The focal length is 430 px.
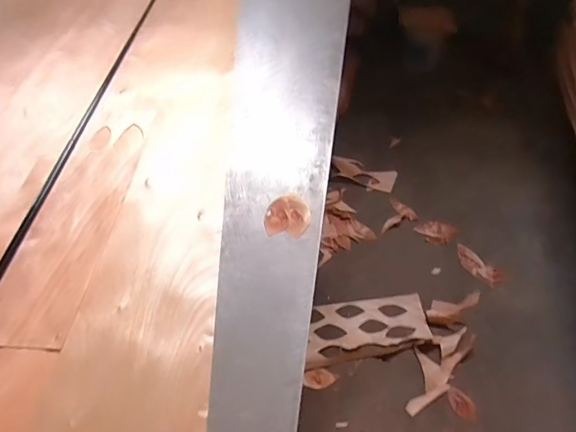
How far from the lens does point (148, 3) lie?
4.502 ft

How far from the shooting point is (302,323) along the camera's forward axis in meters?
0.73

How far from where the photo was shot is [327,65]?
1.22 meters

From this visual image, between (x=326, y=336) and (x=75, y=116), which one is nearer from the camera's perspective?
(x=75, y=116)

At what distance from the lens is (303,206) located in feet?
2.90

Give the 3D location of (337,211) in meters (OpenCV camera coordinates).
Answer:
(0.212, -0.018, 1.853)

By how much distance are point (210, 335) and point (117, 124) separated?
0.60 metres

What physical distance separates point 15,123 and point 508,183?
176.8 centimetres

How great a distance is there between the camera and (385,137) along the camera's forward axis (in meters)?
2.27

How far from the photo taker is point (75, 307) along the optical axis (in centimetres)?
71.7

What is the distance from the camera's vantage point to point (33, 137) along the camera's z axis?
0.99m

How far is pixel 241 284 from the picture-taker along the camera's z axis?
0.77 m

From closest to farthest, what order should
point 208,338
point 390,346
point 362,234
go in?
point 208,338 → point 390,346 → point 362,234

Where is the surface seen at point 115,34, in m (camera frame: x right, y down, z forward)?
(-0.510, -0.537, 1.271)

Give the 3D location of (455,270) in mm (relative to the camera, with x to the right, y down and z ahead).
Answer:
(649, 212, 1664)

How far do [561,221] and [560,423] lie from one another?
2.292 ft

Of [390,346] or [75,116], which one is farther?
[390,346]

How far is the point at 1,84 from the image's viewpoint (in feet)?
3.70

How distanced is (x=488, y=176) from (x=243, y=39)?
1.25 meters

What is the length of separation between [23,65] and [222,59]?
1.816 ft

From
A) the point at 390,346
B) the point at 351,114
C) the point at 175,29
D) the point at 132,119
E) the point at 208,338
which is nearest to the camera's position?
the point at 208,338

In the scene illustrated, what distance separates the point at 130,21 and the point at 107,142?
54.9cm

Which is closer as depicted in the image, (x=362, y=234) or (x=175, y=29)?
(x=175, y=29)
